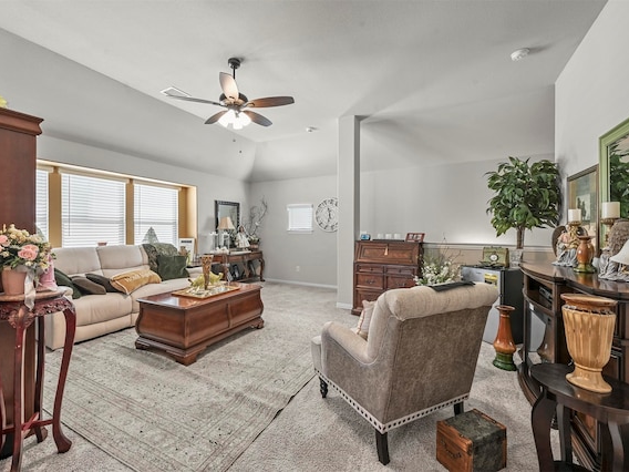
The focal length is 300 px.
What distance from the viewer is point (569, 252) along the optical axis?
245 centimetres

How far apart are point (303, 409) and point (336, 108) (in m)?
3.97

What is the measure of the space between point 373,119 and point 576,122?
258 cm

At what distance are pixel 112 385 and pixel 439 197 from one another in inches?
231

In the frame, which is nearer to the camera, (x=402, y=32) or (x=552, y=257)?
(x=402, y=32)

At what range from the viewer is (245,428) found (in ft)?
6.42

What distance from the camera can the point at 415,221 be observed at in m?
6.29

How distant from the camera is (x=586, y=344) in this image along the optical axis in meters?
1.32

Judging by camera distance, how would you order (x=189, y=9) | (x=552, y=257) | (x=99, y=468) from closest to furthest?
(x=99, y=468) → (x=189, y=9) → (x=552, y=257)

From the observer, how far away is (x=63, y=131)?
3988 mm

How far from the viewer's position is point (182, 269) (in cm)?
510

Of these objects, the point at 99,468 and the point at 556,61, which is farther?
the point at 556,61

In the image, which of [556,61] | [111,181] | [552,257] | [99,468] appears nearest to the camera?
[99,468]

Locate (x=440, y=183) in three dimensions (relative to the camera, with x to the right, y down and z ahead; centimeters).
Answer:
(246, -104, 604)

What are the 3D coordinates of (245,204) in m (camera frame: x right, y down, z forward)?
(-1.85, -0.84, 7.80)

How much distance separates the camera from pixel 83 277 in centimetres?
371

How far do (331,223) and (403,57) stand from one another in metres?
4.16

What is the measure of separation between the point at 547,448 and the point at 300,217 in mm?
6341

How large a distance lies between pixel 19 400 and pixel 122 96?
13.0ft

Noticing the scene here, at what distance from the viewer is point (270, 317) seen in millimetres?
4448

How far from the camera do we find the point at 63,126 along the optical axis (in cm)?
392

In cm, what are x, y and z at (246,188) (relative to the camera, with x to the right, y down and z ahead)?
(-183, -126, 785)

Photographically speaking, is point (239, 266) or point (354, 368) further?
point (239, 266)
